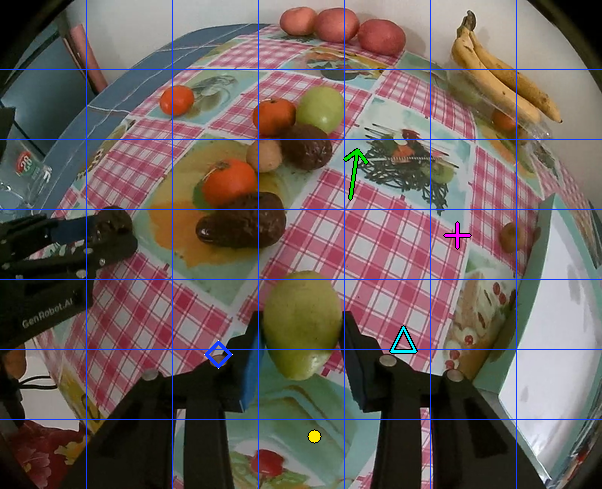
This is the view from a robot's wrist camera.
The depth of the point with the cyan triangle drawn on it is 12.3 cm.
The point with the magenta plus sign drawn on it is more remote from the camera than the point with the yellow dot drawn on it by 3.9 cm.
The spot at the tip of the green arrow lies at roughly 16.8 cm from the camera.
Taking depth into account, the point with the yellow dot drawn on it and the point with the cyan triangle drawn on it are 7.9 cm apart.
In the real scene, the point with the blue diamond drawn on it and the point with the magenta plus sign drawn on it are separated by 18.2 cm, point to point.
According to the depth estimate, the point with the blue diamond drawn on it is 12.1 cm from the camera.
